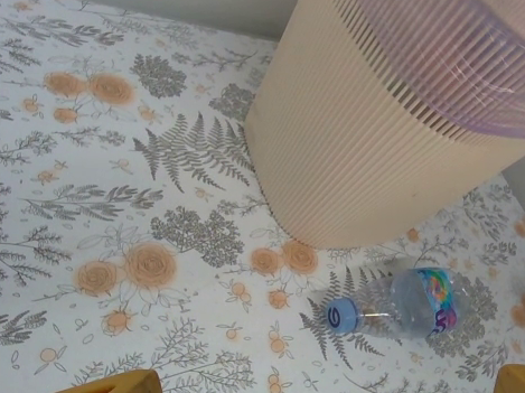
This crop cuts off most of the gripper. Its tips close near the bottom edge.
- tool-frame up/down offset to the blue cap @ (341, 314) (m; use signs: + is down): +0.170
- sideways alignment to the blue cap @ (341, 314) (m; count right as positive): +0.016
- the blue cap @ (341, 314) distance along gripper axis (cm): 25.5
